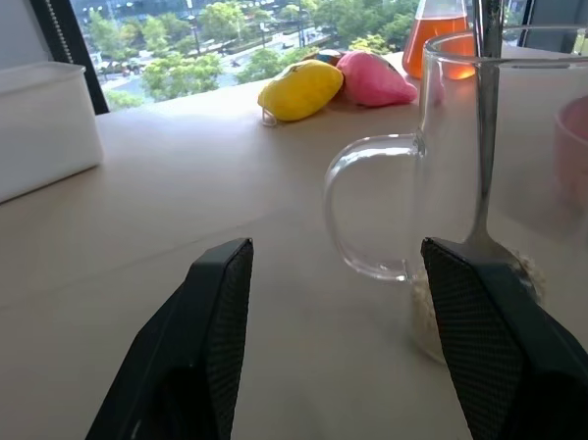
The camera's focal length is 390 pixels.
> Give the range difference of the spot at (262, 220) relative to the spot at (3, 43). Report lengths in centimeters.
-33.4 cm.
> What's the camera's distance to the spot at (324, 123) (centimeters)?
41.1 cm.
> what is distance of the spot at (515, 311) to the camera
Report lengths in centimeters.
6.4 cm.
